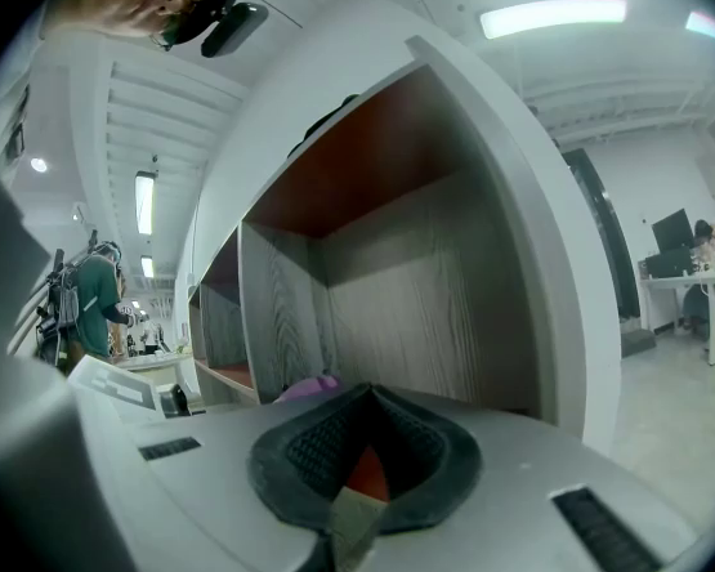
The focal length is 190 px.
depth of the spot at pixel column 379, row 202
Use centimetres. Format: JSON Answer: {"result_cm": 24.2}
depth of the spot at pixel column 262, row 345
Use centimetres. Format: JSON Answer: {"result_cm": 20.8}
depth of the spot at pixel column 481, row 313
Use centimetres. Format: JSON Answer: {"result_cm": 17.4}
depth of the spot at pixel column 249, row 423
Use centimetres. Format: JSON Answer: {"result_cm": 5.5}
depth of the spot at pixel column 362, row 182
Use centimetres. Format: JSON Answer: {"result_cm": 19.6}
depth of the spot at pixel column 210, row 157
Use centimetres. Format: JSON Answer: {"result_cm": 147.7}
